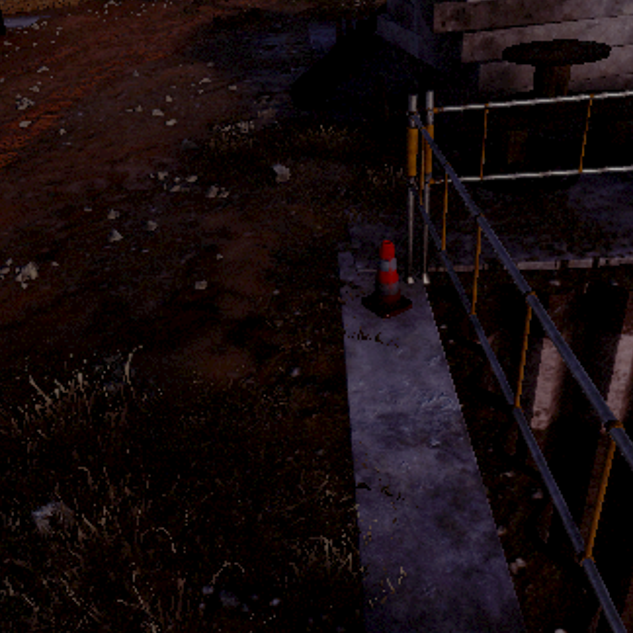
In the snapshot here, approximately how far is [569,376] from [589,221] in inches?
50.3

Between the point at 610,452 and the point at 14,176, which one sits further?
the point at 14,176

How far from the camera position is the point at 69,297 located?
189 inches

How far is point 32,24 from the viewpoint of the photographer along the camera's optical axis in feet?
63.1

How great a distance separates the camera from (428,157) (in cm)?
430

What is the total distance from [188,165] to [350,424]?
4608mm

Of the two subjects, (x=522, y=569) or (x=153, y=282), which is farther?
(x=153, y=282)

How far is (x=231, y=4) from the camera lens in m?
19.6

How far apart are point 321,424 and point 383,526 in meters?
0.72

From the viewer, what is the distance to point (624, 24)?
264 inches

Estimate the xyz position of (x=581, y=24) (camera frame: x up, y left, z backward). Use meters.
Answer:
(3.02, -2.64, -6.64)

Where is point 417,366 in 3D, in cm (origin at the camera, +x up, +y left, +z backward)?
(-27, -57, -403)

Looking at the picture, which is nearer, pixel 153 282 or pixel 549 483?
pixel 549 483

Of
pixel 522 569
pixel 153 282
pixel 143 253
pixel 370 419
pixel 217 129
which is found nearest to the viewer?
pixel 522 569

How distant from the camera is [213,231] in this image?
5664mm

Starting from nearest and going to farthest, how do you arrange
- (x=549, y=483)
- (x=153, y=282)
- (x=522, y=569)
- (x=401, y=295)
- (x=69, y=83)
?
(x=549, y=483) < (x=522, y=569) < (x=401, y=295) < (x=153, y=282) < (x=69, y=83)

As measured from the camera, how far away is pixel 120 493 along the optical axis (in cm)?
322

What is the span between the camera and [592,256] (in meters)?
5.04

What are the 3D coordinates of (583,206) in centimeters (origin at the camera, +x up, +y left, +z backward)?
(99, -221, -575)

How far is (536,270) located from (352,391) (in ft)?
6.52

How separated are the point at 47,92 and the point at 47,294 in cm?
760

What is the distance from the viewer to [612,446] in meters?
1.83

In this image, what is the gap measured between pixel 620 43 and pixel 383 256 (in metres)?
4.37
